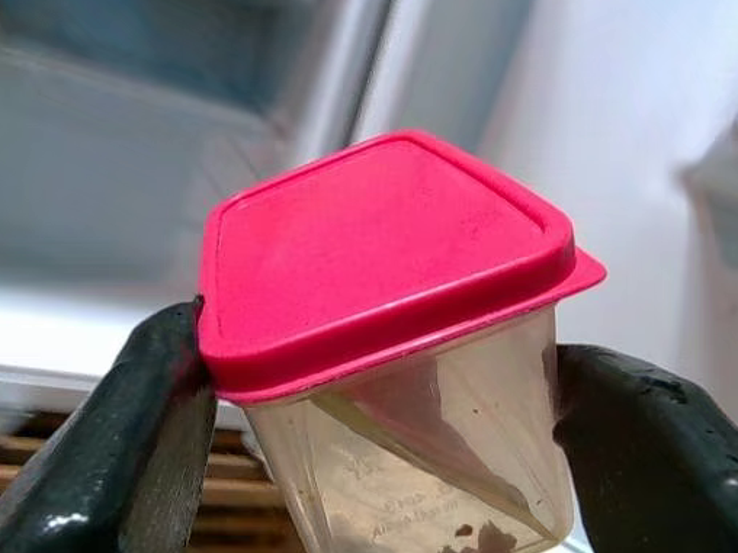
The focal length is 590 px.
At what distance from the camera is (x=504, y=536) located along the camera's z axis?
0.386ft

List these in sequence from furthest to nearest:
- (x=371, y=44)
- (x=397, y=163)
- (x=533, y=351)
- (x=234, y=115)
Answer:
(x=234, y=115), (x=371, y=44), (x=397, y=163), (x=533, y=351)

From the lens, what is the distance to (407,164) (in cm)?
13.1

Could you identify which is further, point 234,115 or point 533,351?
point 234,115

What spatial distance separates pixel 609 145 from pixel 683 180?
3.3 cm

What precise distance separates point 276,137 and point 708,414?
44.6 cm

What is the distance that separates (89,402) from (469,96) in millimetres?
248

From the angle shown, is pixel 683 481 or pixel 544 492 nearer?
pixel 683 481

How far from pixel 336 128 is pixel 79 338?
0.249m

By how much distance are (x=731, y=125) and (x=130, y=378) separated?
0.776ft

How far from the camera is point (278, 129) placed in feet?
1.597

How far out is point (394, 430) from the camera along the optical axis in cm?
9.6

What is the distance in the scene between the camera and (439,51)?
27.2cm

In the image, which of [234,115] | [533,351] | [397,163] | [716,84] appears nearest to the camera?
[533,351]

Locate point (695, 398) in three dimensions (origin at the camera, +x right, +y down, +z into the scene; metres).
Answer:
(0.042, 0.016, 0.076)

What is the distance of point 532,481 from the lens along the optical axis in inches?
4.34

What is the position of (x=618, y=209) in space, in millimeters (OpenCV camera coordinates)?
(105, -28, 254)

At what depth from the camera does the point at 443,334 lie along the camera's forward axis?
0.085 meters

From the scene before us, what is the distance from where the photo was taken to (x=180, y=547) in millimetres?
79

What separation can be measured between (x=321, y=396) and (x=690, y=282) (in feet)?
0.670

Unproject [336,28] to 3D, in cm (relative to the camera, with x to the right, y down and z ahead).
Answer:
(-2.2, -16.2, 38.9)

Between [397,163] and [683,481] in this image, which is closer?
[683,481]

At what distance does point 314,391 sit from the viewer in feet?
0.281
